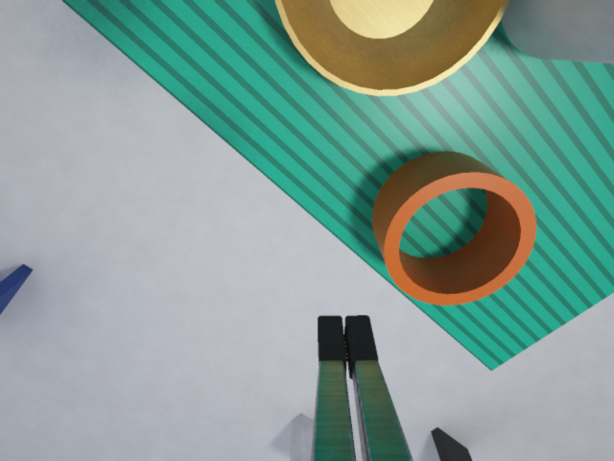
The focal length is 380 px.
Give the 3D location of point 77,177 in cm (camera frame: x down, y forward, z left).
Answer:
(-17.3, 122.6, 74.6)

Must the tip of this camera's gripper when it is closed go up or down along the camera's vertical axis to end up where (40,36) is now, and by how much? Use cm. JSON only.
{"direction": "up", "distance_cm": 56.5}

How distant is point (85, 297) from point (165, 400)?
1.978 feet

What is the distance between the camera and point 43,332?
151.0 cm

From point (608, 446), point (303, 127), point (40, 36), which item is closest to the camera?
point (303, 127)

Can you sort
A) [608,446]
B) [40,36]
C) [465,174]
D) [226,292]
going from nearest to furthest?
1. [465,174]
2. [40,36]
3. [226,292]
4. [608,446]

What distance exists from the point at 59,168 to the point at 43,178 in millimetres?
67

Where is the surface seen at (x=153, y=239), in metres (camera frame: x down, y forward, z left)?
(0.032, 1.329, 0.542)

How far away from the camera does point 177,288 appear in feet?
4.663

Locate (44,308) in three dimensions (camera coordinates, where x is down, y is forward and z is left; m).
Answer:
(0.302, 1.458, 1.012)

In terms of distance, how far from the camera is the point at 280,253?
135.7 centimetres

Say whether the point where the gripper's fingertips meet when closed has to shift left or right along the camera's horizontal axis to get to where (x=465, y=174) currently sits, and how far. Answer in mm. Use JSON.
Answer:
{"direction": "right", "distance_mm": 81}

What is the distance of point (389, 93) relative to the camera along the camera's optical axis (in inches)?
8.26

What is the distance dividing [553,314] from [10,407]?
2.191 m

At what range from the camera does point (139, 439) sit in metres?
1.801

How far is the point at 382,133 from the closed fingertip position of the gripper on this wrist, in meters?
0.173

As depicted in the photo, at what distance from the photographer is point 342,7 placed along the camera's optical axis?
21.9 centimetres

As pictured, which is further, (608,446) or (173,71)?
(608,446)

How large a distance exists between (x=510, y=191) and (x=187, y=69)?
0.691ft

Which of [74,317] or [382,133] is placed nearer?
[382,133]

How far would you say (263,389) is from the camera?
1660mm

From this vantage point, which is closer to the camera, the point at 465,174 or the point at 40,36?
the point at 465,174

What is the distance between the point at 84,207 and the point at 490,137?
134.1 centimetres

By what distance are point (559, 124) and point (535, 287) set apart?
0.437ft

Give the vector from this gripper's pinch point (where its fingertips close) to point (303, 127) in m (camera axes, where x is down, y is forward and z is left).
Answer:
(-0.098, 0.138, 0.013)

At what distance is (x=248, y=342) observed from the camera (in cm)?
154.0

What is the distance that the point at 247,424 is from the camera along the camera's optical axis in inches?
69.24
